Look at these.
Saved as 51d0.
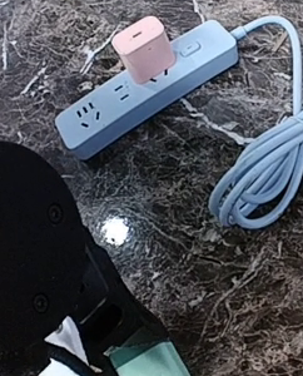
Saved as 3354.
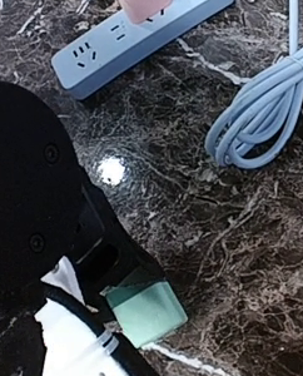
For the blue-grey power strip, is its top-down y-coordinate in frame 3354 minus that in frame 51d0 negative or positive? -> negative
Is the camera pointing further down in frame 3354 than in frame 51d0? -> yes
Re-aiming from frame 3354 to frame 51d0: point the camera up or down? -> up
